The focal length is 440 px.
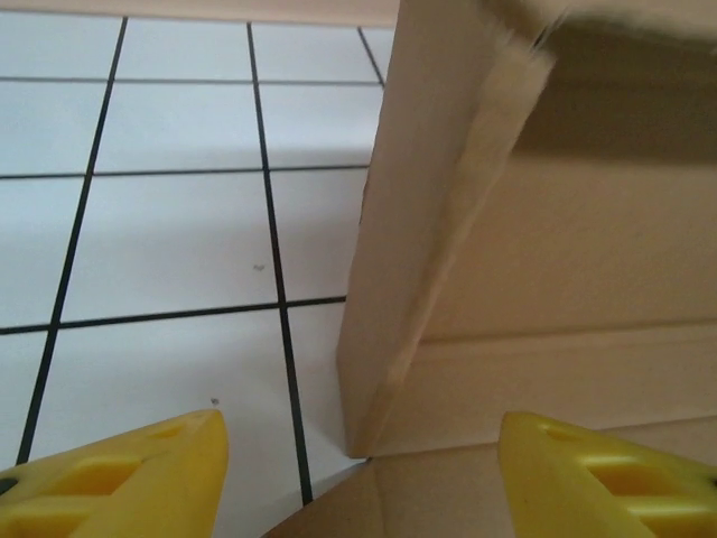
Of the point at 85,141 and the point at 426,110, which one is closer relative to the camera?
the point at 426,110

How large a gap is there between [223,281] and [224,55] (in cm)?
22.3

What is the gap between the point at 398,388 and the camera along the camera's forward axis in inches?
5.10

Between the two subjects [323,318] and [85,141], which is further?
[85,141]

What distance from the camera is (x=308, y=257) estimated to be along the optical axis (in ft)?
0.769

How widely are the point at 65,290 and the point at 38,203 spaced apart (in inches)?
2.49

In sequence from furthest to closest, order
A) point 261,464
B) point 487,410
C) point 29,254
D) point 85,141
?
point 85,141 → point 29,254 → point 487,410 → point 261,464

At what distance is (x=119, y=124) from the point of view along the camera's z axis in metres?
0.281

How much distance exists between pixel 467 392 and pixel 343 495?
0.224ft

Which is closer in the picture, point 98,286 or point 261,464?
point 261,464

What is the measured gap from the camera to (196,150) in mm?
275

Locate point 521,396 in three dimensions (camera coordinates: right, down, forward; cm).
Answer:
(7.4, 5.6, 19.7)

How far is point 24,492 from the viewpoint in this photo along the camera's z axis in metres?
0.061

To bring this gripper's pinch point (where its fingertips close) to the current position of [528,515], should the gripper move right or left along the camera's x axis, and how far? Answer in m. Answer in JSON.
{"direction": "right", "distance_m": 0.030}

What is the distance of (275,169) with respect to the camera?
274mm

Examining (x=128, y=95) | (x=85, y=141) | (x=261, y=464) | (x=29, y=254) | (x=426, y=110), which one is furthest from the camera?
(x=128, y=95)

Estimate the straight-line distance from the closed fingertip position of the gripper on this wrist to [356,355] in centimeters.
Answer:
6.4

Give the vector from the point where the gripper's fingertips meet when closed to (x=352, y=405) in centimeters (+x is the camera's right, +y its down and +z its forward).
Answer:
(-0.3, 1.6, 7.4)

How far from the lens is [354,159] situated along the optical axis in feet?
0.950

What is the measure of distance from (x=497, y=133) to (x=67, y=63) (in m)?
0.360

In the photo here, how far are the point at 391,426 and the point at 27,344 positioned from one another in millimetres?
157

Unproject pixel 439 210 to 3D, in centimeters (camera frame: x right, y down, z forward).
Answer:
(1.5, -1.1, 8.1)

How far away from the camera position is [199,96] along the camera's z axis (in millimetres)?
311

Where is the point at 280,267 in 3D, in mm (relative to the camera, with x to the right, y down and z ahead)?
(-39, -2, 228)

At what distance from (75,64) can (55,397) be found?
0.842 ft

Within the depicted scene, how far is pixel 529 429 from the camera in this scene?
0.265 ft

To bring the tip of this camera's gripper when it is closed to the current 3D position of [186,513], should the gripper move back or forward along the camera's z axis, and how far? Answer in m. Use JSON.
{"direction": "back", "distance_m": 0.019}
